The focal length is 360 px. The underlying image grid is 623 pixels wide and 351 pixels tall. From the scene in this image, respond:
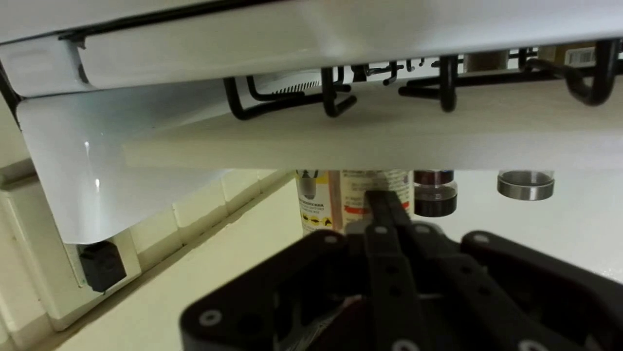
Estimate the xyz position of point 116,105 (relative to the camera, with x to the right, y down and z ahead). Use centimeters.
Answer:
(-12.8, -4.6, 23.2)

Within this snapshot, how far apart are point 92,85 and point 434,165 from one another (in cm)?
18.2

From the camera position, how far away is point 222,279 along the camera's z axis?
1.430 feet

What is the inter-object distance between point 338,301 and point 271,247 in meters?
0.42

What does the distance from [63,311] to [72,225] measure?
0.284 ft

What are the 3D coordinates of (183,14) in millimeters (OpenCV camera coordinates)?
(-58, -71, 158)

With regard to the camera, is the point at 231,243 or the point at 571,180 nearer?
the point at 231,243

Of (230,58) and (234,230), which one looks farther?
(234,230)

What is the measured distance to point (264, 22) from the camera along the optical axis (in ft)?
0.47

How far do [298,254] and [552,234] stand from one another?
0.83 metres

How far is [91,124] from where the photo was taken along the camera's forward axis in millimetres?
221

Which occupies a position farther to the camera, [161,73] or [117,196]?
[117,196]

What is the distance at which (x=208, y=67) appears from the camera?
0.535 ft

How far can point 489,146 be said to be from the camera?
12.3 cm

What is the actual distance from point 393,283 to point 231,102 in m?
0.14

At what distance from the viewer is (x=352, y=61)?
0.461 ft

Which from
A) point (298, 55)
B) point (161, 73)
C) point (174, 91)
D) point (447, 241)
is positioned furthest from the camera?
point (174, 91)

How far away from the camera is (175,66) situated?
169 millimetres

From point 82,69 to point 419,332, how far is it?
21.1cm

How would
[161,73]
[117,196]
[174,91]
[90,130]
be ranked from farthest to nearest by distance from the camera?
[174,91], [117,196], [90,130], [161,73]

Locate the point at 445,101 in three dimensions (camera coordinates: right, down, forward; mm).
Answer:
(61, -35, 166)

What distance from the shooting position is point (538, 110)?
0.15 m

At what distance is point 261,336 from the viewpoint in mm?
87
